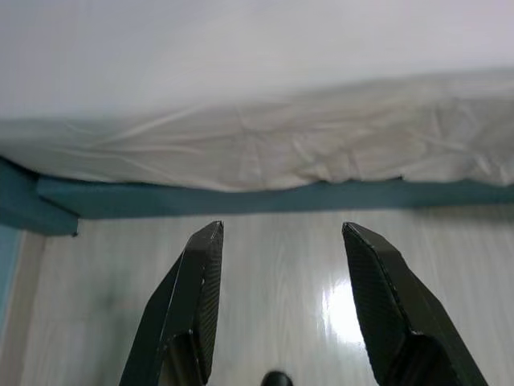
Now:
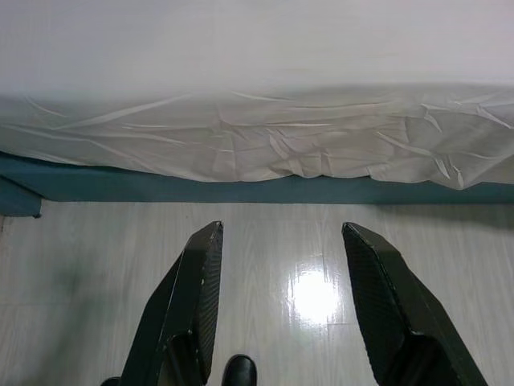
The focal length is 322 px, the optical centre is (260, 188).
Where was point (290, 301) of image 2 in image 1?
[325, 314]
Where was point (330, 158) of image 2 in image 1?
[358, 159]
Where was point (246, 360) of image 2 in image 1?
[283, 377]
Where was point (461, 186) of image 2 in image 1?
[504, 182]
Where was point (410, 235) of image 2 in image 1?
[452, 239]
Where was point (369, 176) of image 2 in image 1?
[401, 177]
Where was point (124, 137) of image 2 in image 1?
[151, 151]
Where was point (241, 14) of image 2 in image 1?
[257, 22]
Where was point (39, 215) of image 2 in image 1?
[76, 234]
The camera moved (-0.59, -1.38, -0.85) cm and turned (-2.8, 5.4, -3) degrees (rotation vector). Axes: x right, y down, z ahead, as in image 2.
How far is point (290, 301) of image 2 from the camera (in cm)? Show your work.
Same point in image 1: (325, 314)
Lens distortion: small
Without the rotation = (325, 314) rotated by (2.8, -5.4, 3) degrees = (287, 297)
Shift in y = 297 − 301 = -4 px, too small to triangulate
Estimated depth ≈ 72.8 cm
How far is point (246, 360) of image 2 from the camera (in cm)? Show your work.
Same point in image 1: (283, 377)
Lens distortion: small
Without the rotation = (283, 377) rotated by (2.8, -5.4, 3) degrees = (243, 356)
Shift in y = 356 − 360 = -4 px, too small to triangulate
Estimated depth ≈ 67.3 cm
